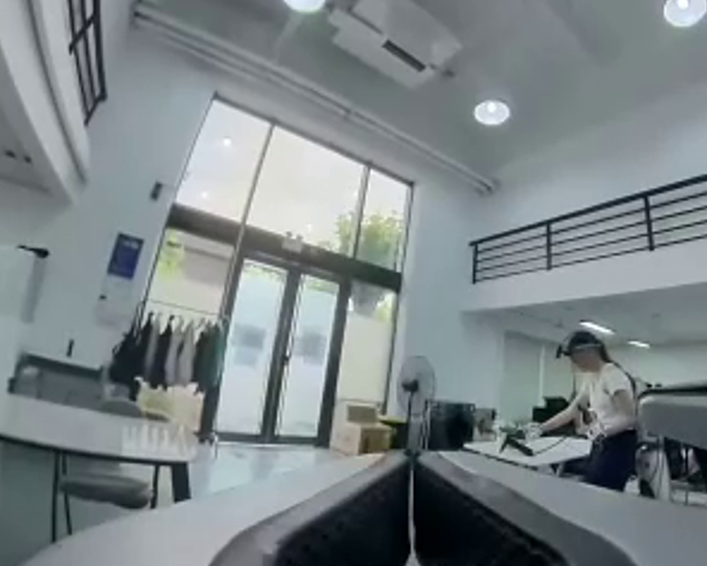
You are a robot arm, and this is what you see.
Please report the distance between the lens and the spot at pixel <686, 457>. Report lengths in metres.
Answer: 2.27 m
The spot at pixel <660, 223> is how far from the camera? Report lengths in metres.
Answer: 3.49 m
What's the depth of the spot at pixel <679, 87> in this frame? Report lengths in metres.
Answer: 3.50 m
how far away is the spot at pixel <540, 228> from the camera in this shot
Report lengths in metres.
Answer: 5.02 m
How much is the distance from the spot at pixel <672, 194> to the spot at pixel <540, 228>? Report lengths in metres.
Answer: 1.98 m
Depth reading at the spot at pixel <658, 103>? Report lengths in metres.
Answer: 3.75 m
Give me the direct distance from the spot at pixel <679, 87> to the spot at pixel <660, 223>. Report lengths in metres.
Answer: 2.27 m
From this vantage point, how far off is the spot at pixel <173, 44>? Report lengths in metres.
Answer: 3.96 m
